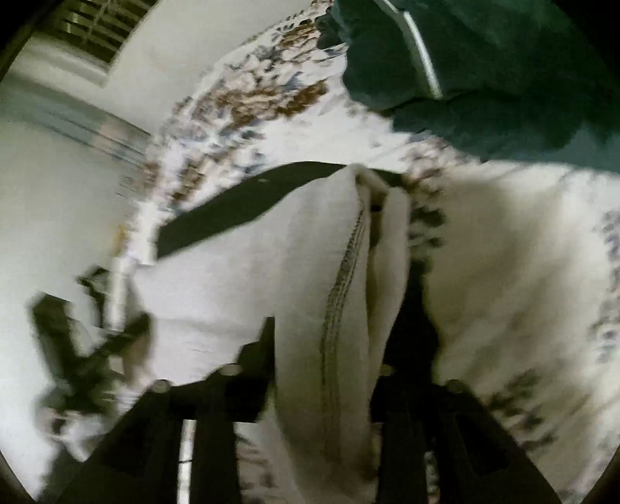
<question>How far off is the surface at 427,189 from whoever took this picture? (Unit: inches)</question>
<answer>6.0</answer>
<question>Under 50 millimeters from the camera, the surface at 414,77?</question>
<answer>No</answer>
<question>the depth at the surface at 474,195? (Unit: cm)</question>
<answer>13.4</answer>
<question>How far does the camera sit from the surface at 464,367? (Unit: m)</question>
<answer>0.121</answer>
